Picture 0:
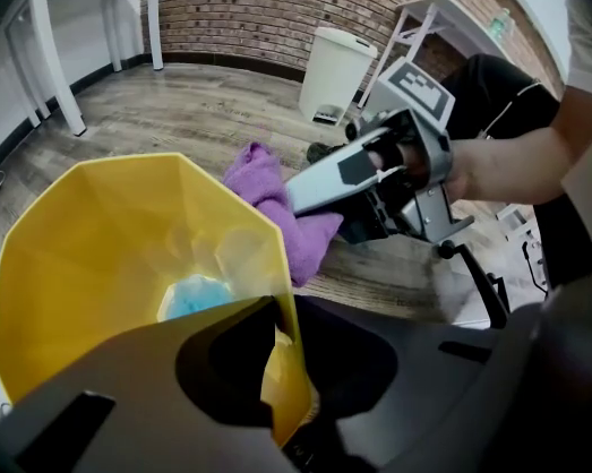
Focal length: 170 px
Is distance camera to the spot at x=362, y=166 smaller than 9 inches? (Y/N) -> Y
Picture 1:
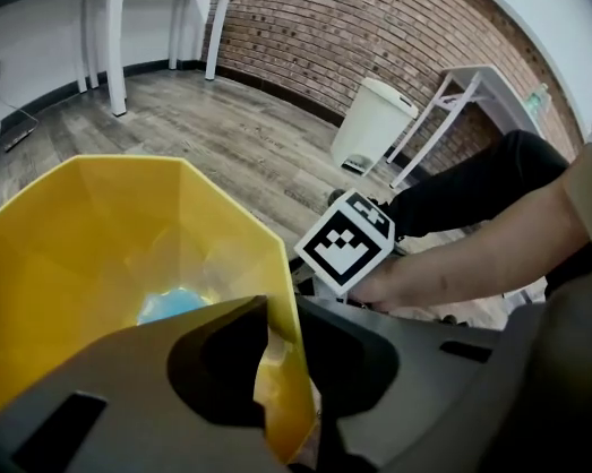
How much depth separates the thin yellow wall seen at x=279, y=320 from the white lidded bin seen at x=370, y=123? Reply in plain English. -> About 18.7 inches further away.
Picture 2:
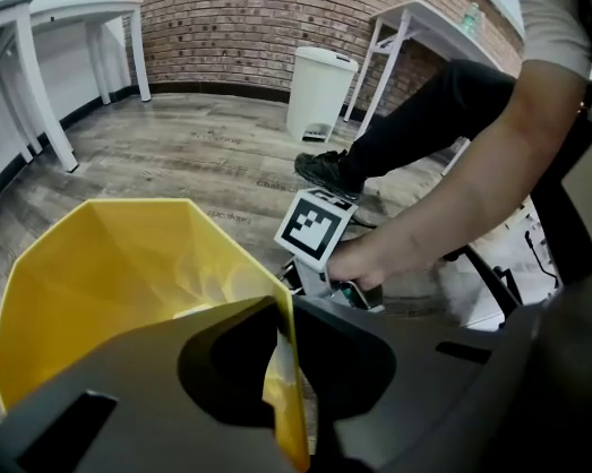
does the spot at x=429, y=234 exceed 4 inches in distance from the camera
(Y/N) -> Y
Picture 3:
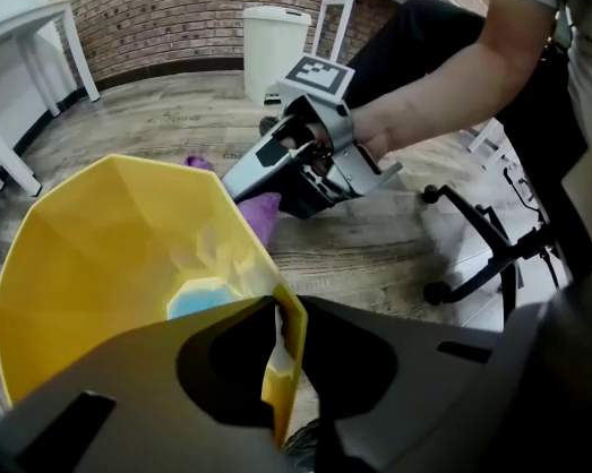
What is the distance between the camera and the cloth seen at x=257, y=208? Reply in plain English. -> It's 5.7 inches away.
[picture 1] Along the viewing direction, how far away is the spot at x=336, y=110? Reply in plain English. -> The depth is 40.9 inches.
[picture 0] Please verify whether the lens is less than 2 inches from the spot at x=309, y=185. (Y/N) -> N
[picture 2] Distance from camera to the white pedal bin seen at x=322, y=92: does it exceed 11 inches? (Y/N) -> Y
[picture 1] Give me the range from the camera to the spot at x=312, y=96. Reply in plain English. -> That's 39.9 inches.
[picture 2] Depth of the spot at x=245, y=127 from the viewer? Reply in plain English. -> Close to 28.3 inches.
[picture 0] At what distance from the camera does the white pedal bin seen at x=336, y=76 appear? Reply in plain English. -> The white pedal bin seen at x=336, y=76 sits about 19.6 inches away.
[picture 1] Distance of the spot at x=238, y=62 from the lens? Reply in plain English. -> Its depth is about 36.2 inches.
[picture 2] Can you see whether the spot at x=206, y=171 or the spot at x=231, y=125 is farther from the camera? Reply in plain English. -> The more distant is the spot at x=231, y=125.
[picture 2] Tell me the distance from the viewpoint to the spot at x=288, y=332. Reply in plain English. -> Roughly 4.0 inches from the viewpoint.
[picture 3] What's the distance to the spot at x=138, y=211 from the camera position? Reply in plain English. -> I'd estimate 4.7 inches.
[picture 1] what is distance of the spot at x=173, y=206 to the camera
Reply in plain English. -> 4.7 inches from the camera.
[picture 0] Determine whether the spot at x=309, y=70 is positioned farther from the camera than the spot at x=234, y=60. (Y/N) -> N
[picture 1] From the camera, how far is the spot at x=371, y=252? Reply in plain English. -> Around 5.5 inches.
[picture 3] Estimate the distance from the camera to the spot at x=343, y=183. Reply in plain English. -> It's roughly 6.1 inches from the lens.
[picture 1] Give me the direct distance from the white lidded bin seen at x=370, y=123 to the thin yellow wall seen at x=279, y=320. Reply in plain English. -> Straight line: 30.0 inches.
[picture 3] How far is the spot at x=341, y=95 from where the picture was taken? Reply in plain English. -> Approximately 4.8 inches.
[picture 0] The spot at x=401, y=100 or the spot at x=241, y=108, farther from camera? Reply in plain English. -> It would be the spot at x=241, y=108.
